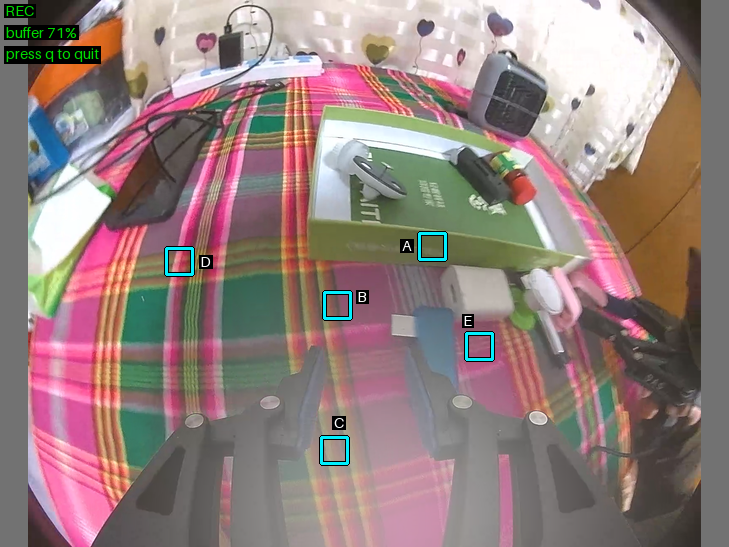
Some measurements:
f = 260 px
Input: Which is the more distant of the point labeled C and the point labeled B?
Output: It would be the point labeled B.
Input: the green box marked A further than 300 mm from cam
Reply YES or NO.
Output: NO.
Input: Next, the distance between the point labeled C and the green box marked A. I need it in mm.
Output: Roughly 121 mm in a straight line.
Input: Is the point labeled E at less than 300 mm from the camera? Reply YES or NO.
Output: YES.
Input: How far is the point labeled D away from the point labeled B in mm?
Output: Best guess: 108 mm.
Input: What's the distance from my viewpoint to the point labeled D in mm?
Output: Estimated at 136 mm.
